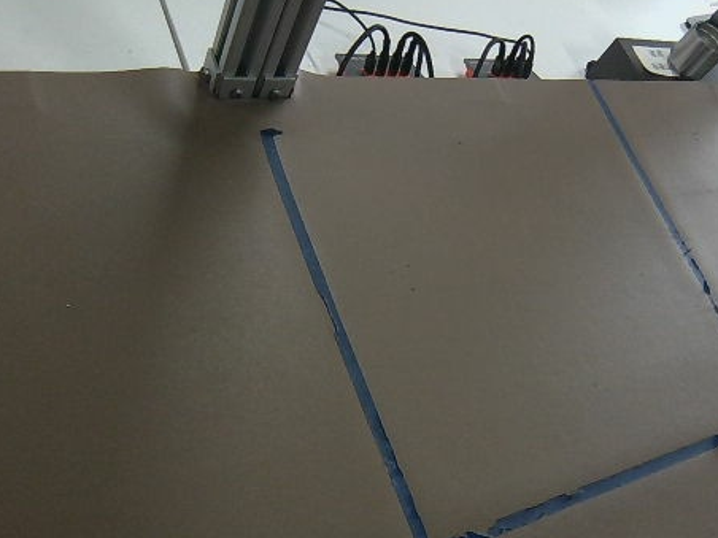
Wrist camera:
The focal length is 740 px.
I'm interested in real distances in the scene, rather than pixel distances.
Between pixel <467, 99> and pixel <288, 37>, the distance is 0.22 m.
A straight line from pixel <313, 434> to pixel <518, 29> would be 0.72 m long.
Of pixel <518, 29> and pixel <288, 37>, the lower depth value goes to pixel <288, 37>.
